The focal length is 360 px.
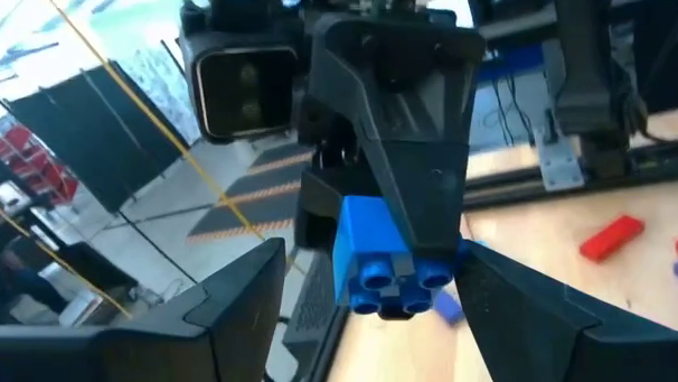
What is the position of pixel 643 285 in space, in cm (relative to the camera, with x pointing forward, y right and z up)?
(38.3, 32.8, -10.1)

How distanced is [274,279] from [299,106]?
9.7 centimetres

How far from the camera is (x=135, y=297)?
2634mm

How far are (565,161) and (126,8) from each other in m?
5.213

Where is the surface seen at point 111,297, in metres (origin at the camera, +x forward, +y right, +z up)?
(2.504, -1.589, -0.743)

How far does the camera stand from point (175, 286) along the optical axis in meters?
2.597

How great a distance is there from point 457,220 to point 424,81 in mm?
54

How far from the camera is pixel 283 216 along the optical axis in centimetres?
269.6

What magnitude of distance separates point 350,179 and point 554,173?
509 millimetres

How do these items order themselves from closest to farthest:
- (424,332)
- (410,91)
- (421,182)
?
(421,182) → (410,91) → (424,332)

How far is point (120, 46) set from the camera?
4441 mm

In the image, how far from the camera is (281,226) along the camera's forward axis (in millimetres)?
2586

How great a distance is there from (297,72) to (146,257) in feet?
11.745

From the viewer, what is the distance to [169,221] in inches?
144.59

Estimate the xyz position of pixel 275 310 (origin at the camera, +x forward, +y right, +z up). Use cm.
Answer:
(9.0, -1.6, -3.0)

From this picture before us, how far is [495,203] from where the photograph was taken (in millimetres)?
579

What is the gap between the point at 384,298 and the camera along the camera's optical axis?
103 millimetres

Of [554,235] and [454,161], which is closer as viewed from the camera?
[454,161]

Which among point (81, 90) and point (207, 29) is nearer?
point (207, 29)

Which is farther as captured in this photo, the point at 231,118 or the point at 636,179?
the point at 636,179

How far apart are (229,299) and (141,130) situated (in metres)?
4.395

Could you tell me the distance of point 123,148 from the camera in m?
3.795

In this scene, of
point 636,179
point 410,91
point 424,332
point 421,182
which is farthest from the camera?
point 636,179
